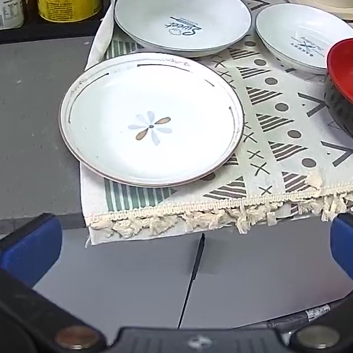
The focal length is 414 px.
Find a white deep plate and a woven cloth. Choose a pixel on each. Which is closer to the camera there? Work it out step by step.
White deep plate: at (183, 18), depth ≈ 63.1 cm
Woven cloth: at (289, 148), depth ≈ 46.7 cm
Depths: 46.7 < 63.1
Closer to the camera: woven cloth
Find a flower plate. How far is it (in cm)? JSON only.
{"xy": [152, 119], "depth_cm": 46.6}
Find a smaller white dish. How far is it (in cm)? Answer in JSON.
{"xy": [299, 37], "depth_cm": 62.6}
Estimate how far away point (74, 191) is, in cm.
39.8
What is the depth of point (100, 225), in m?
0.378
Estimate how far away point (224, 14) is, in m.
0.624
